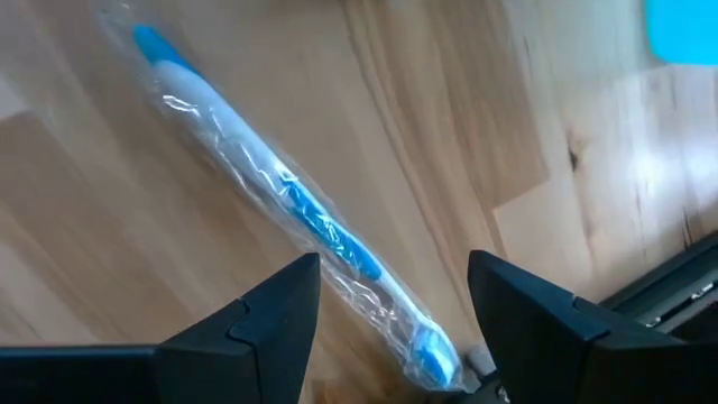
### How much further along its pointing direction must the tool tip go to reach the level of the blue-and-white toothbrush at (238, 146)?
2 centimeters

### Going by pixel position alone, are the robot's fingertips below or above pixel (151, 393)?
above

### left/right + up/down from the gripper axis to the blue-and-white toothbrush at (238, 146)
5 centimeters to the left, then 3 centimeters up

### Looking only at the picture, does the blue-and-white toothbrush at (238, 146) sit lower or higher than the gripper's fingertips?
higher

